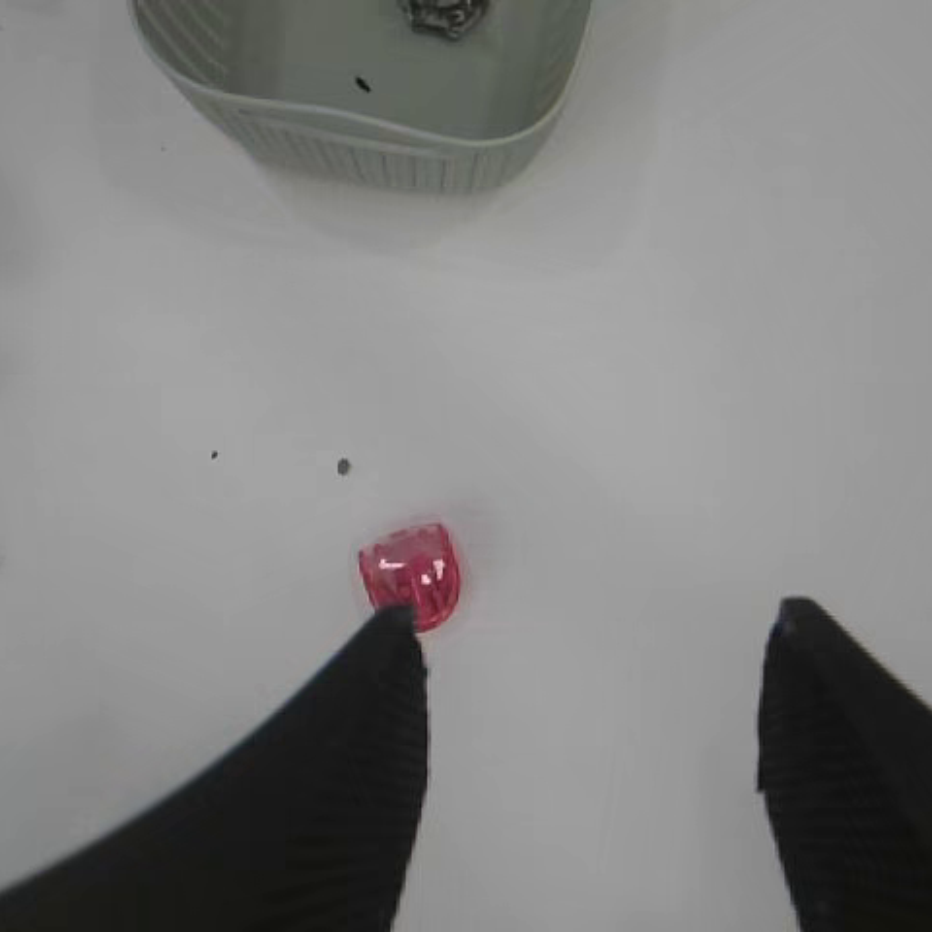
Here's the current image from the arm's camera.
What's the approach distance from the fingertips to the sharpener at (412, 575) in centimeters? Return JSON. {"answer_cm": 22.0}
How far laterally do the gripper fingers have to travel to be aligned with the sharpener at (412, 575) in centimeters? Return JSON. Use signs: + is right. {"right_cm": -6.7}
